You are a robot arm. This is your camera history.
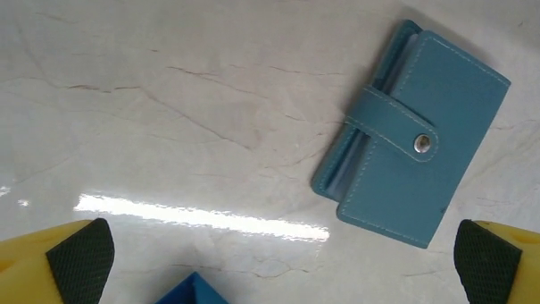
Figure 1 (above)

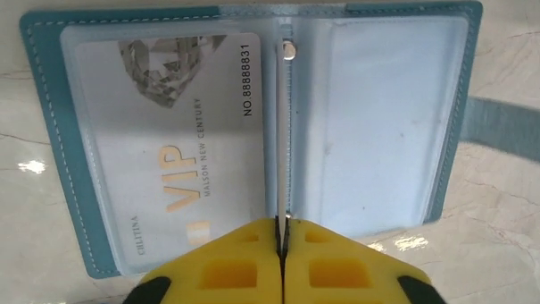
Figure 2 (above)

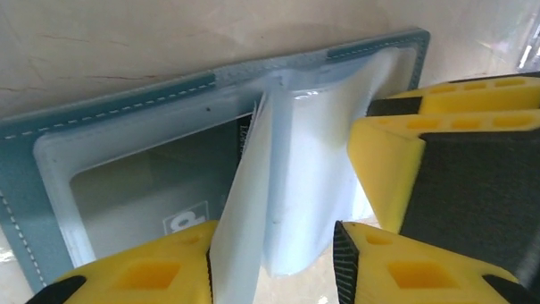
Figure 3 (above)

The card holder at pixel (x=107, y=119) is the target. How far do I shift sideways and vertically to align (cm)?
Left by 4.3 cm, up by 3.2 cm
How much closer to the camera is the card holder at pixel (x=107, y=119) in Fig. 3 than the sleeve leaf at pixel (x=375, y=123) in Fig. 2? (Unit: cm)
4.7 cm
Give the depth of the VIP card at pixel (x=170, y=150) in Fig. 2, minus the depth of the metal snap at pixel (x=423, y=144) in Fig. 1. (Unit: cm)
-5.7 cm
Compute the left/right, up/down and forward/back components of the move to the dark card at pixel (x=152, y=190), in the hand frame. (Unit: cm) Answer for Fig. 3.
Left by 3.7 cm, up by 0.7 cm, forward by 1.1 cm
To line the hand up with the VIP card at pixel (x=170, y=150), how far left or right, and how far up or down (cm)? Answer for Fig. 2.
Left by 3.8 cm, up by 0.6 cm
